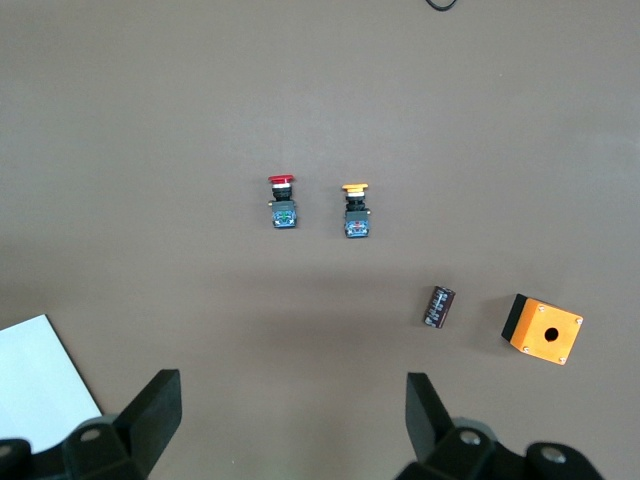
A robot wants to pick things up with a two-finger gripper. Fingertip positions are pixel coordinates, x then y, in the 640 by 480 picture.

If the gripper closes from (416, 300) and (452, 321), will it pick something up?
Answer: Yes

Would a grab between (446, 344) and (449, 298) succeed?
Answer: No

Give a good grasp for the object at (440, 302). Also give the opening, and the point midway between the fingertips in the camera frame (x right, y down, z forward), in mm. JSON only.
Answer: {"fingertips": [[421, 297], [453, 310]], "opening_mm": 55, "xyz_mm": [184, 100, 617]}

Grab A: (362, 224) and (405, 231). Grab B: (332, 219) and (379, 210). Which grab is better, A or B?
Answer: B

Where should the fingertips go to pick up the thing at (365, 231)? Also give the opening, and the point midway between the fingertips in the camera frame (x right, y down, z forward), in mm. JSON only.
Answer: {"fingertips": [[338, 211], [375, 209]], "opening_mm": 57, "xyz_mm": [53, -48, 600]}

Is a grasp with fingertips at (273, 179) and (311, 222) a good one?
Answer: No

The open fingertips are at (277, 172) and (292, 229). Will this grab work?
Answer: Yes

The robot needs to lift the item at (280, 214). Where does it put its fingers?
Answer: [[264, 202], [301, 200]]

